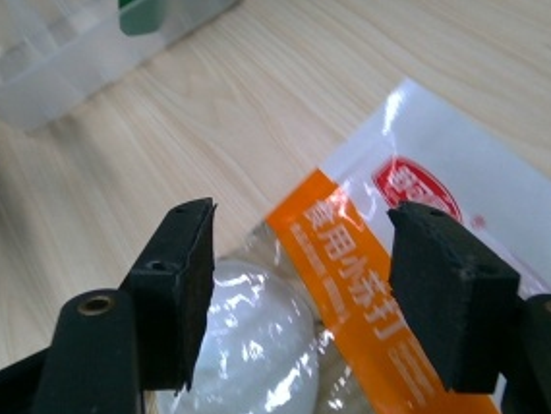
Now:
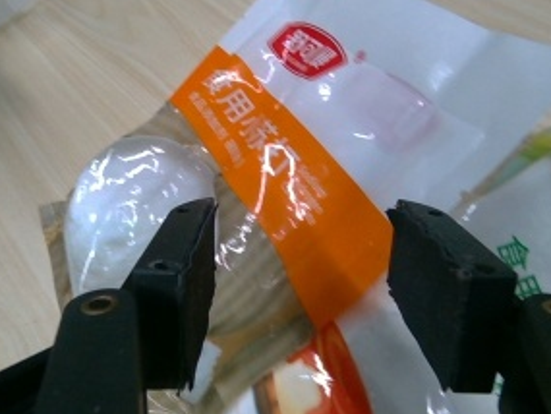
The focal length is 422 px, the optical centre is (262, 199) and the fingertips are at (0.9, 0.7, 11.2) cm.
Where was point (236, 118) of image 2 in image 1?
[337, 256]
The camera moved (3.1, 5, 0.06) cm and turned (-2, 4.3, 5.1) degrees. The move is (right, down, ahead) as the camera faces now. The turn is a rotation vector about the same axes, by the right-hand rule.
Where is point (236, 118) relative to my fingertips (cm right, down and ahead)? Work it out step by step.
Same point in image 1: (337, 256)
Lens distortion: small
Without the rotation = (337, 256) rotated by (2, -4.3, -5.1) degrees = (309, 235)
Shift in y = 235 − 118 = 117 px
Pixels from centre = 235 − 199 = 36 px
Depth = (focal length × move down − pixels from centre × move ahead) / shift = (422 × 5 − 36 × 0.06) / 117 = (2110 − 2.16) / 117 = 2107.84 / 117 = 18.0 cm
Right of the camera = (x − centre x) × depth / focal length = (236 − 262) × 18.0 / 422 = -1.1 cm
Down from the camera = (y − centre y) × depth / focal length = (118 − 199) × 18.0 / 422 = -3.5 cm
From the fingertips = (right, down, depth) − fingertips = (-1.1, -3.5, 18.0) − (0.9, 0.7, 11.2) = (-2.0, -4.2, 6.8) cm
Would the fingertips close on that exact spot? no
